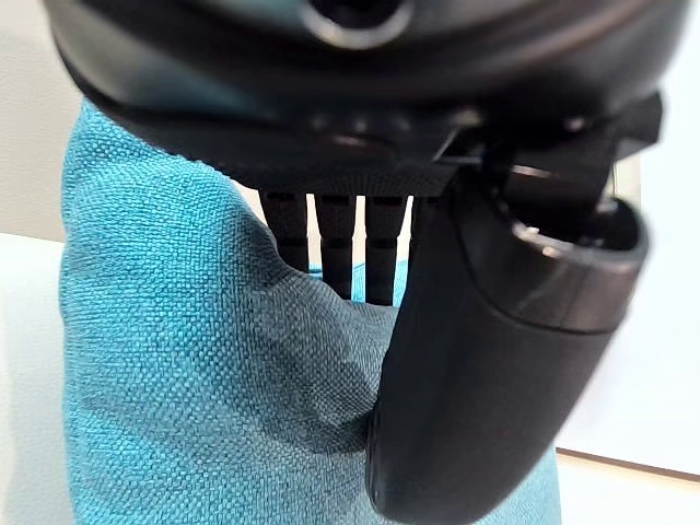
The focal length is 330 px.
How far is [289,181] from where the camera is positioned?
68 millimetres

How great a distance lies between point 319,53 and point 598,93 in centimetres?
4.1

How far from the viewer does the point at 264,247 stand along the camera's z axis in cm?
8.3

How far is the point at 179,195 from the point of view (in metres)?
0.077

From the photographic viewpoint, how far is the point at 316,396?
0.277 feet

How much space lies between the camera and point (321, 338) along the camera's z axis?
0.281 ft

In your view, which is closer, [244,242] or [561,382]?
[561,382]

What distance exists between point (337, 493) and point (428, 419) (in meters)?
0.039

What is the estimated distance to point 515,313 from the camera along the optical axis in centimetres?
5.3

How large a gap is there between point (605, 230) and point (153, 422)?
9.5 cm

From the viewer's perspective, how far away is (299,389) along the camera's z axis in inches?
3.22

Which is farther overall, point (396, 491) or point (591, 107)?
point (396, 491)

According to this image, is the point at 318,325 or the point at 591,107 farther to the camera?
the point at 318,325

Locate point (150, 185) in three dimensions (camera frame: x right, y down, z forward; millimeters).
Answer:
(-50, -22, 77)

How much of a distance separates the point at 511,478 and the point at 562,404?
2.1 centimetres

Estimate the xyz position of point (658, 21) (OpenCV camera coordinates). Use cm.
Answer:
(4.0, -3.5, 4.2)

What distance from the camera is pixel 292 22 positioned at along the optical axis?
1.62 inches

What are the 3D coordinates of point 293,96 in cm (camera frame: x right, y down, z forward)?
(-1.0, -2.7, 4.7)

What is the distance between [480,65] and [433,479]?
0.263 feet

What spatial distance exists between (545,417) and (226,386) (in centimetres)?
6.7

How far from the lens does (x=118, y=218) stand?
0.075 m
